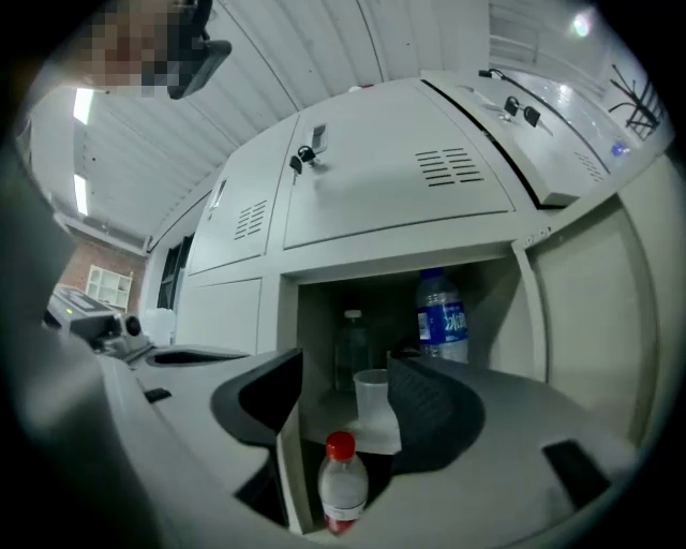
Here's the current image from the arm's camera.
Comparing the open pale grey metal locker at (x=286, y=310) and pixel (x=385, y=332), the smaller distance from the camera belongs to the open pale grey metal locker at (x=286, y=310).
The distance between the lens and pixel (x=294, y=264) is 17.6 centimeters.
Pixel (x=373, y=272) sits 16.4 centimeters from the camera.
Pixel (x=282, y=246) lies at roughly 19.1 centimeters from the camera.
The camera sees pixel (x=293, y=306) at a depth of 18.4 centimeters.
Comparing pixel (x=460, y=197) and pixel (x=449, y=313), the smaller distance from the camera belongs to pixel (x=460, y=197).
